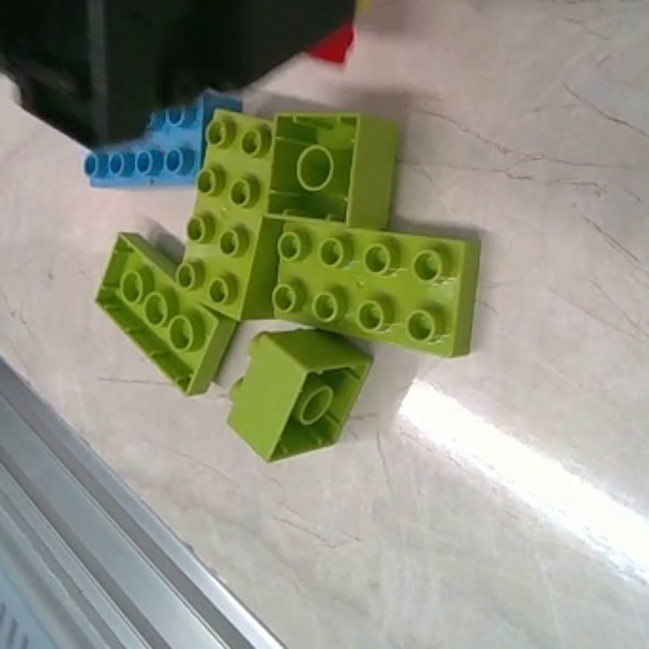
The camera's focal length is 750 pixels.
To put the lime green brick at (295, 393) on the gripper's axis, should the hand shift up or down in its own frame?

down

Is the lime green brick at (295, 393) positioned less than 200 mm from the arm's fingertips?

yes

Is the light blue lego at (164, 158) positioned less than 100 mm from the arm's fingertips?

no

